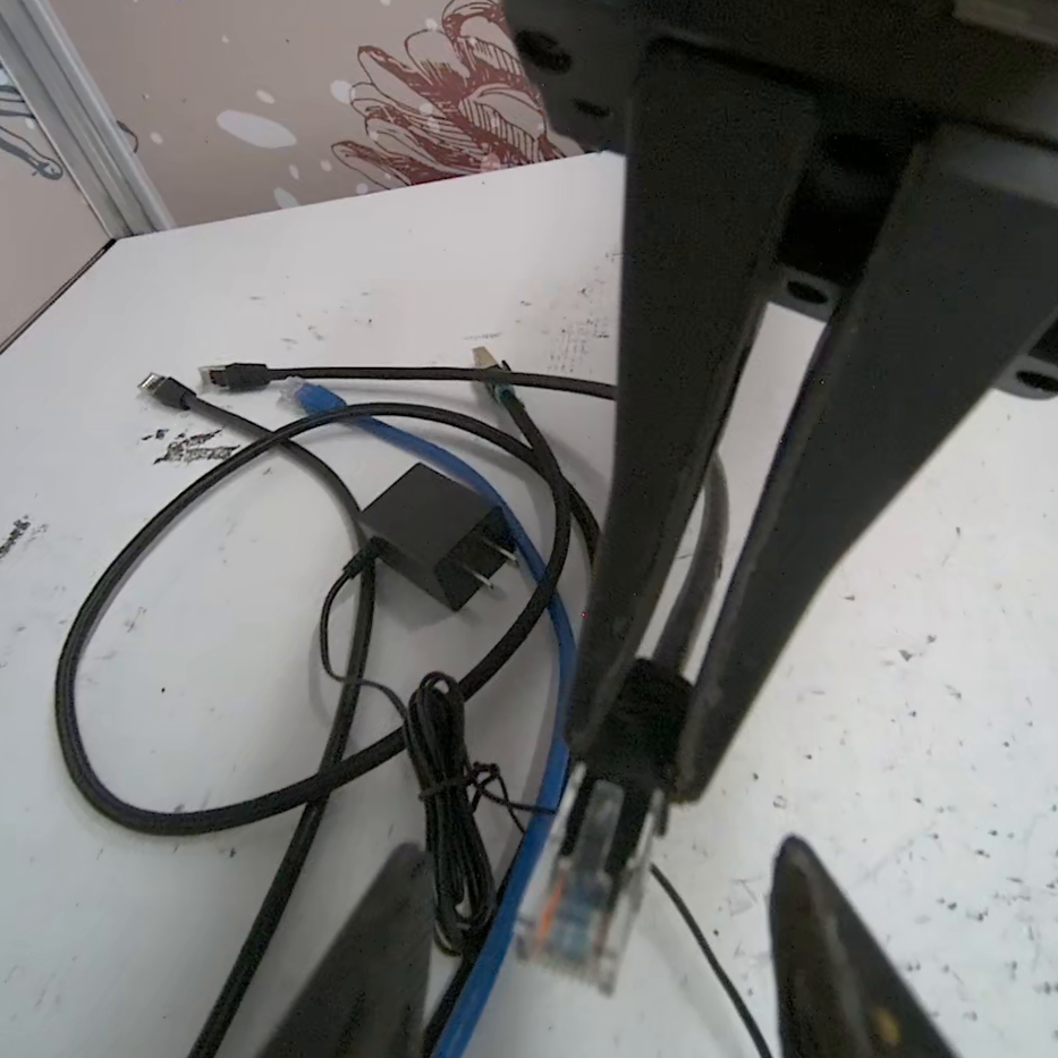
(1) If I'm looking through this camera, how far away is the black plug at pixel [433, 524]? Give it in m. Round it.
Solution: Maybe 0.29 m.
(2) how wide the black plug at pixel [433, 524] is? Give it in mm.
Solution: Around 39 mm, I'd say.
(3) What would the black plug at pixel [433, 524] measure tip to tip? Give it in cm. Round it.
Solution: It's 6 cm long.
